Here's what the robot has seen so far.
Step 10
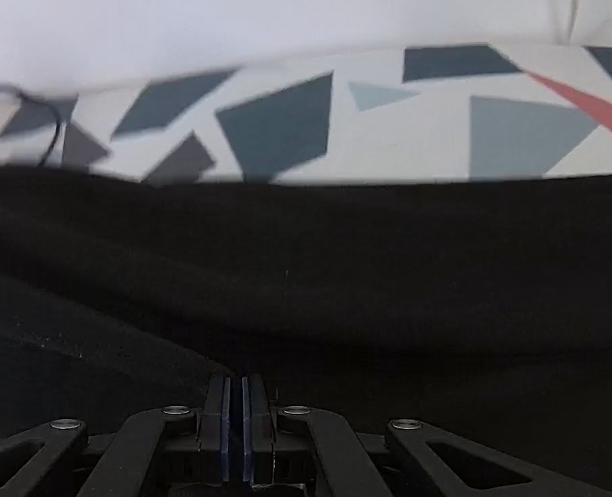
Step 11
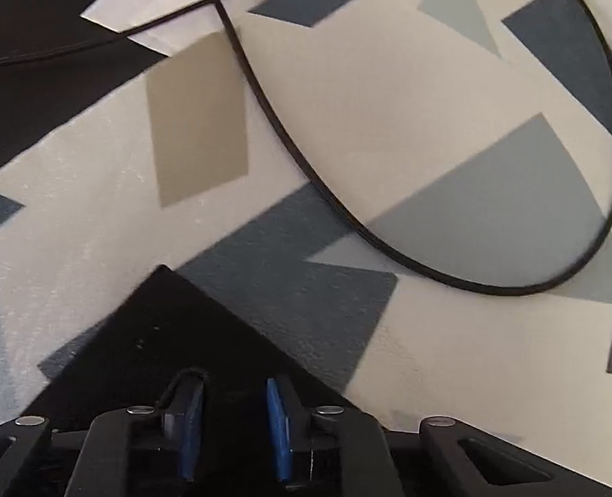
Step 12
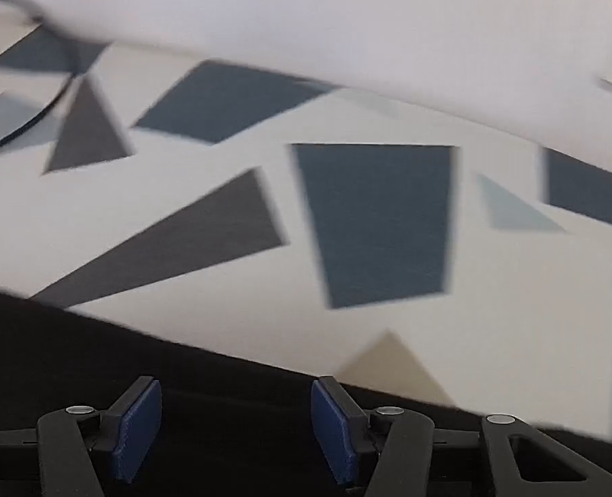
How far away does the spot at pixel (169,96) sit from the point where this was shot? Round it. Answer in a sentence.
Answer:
The depth of the spot at pixel (169,96) is 34 centimeters.
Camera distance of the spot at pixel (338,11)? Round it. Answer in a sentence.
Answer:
The spot at pixel (338,11) lies at roughly 35 centimeters from the camera.
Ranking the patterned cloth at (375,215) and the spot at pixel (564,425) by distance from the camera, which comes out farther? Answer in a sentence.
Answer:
Depth comparison of the patterned cloth at (375,215) and the spot at pixel (564,425): the farther is the patterned cloth at (375,215).
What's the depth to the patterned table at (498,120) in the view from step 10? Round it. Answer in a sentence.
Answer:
The patterned table at (498,120) in the view from step 10 lies at roughly 34 centimeters from the camera.
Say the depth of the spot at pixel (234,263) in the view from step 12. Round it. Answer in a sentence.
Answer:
Along the camera's viewing axis, the spot at pixel (234,263) in the view from step 12 is 23 centimeters out.
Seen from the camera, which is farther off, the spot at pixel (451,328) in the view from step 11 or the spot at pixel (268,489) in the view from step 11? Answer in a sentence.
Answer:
Between the spot at pixel (451,328) in the view from step 11 and the spot at pixel (268,489) in the view from step 11, the one lying at greater depth is the spot at pixel (451,328) in the view from step 11.
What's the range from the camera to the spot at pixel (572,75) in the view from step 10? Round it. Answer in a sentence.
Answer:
Seen from the camera, the spot at pixel (572,75) in the view from step 10 lies at a depth of 38 centimeters.
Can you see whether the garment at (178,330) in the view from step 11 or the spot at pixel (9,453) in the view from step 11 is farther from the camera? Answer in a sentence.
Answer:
Of the garment at (178,330) in the view from step 11 and the spot at pixel (9,453) in the view from step 11, the more remote from the camera is the garment at (178,330) in the view from step 11.
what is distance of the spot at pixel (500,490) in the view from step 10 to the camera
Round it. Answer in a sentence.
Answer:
The spot at pixel (500,490) in the view from step 10 has a depth from the camera of 7 centimeters.
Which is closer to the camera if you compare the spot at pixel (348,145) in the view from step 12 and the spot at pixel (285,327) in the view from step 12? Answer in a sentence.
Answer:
Measured from the camera, the closer of the spot at pixel (348,145) in the view from step 12 and the spot at pixel (285,327) in the view from step 12 is the spot at pixel (285,327) in the view from step 12.
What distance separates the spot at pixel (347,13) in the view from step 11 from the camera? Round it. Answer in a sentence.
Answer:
The range from the camera to the spot at pixel (347,13) in the view from step 11 is 25 centimeters.
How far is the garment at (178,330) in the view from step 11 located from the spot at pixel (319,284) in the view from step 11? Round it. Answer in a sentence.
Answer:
distance from the garment at (178,330) in the view from step 11 to the spot at pixel (319,284) in the view from step 11 is roughly 6 centimeters
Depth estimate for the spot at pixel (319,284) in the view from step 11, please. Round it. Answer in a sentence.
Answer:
The spot at pixel (319,284) in the view from step 11 lies at roughly 21 centimeters from the camera.
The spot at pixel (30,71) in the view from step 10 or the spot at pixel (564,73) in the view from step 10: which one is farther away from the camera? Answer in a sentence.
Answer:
Comparing the spot at pixel (564,73) in the view from step 10 and the spot at pixel (30,71) in the view from step 10, the more distant object is the spot at pixel (30,71) in the view from step 10.
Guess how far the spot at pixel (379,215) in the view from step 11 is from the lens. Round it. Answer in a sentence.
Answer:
The image puts the spot at pixel (379,215) in the view from step 11 at a depth of 22 centimeters.
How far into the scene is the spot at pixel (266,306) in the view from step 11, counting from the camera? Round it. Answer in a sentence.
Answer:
The estimated depth of the spot at pixel (266,306) in the view from step 11 from the camera is 20 centimeters.
